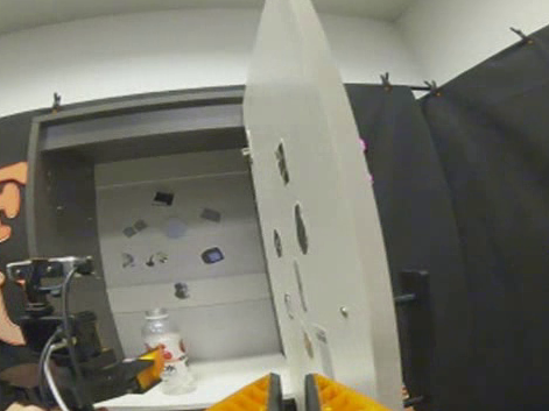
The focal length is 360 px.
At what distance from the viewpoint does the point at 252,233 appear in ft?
3.16

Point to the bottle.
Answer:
(169, 354)

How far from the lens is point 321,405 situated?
0.11 m

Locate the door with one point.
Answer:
(317, 227)

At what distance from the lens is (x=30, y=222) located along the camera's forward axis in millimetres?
494

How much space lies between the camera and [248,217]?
0.97m

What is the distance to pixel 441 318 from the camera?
3.142 ft
